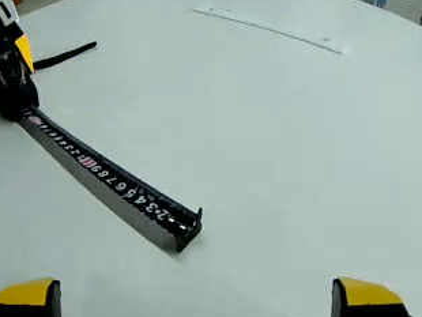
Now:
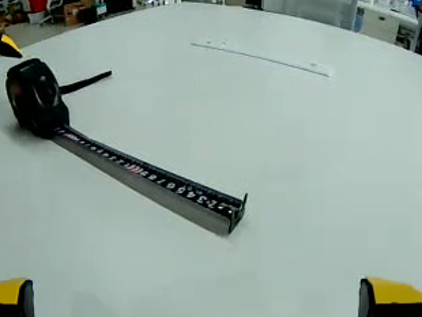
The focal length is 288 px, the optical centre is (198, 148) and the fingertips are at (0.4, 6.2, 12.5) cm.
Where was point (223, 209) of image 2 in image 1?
[174, 223]
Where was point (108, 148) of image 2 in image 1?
[67, 135]
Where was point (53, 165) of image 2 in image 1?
[17, 153]
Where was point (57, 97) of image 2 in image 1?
[25, 75]
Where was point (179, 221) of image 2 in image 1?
[127, 230]
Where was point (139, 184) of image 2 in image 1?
[90, 181]
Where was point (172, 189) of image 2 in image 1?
[121, 192]
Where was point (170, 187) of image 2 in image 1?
[120, 188]
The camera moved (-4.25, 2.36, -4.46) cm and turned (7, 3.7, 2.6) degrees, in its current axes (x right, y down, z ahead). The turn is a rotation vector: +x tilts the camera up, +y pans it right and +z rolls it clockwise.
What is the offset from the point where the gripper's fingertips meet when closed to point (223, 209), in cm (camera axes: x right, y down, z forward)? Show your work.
Same point in image 1: (174, 223)
Lens distortion: small
Without the rotation = (174, 223) rotated by (-7, -3.7, -2.6) degrees = (158, 264)
Parallax in x = 158 - 223 = -65 px
Pixels from centre = 158 - 198 = -40 px
Depth = (focal length * move right - pixels from centre * move ahead) / parallax = (288 * (-4.25) - (-40) * (-4.46)) / (-65) = (-1224 - 178.4) / (-65) = -1402.4 / (-65) = 21.6 cm
Right of the camera = (x - centre x) * depth / focal length = (223 - 198) * 21.6 / 288 = 1.9 cm
Down from the camera = (y - centre y) * depth / focal length = (209 - 148) * 21.6 / 288 = 4.6 cm
Offset = (right, down, depth) - fingertips = (1.9, 4.6, 21.6) - (0.4, 6.2, 12.5) = (1.5, -1.6, 9.1) cm
Between the fingers? no
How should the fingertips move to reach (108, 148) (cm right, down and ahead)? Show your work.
Same point in image 1: (67, 135)
Lens distortion: too large to triangulate
Depth: about 27.8 cm
Right of the camera: about -9.0 cm
Down from the camera: about 0.0 cm
Offset = (right, down, depth) - fingertips = (-9.0, 0.0, 27.8) - (0.4, 6.2, 12.5) = (-9.4, -6.2, 15.3) cm
Between the fingers? no
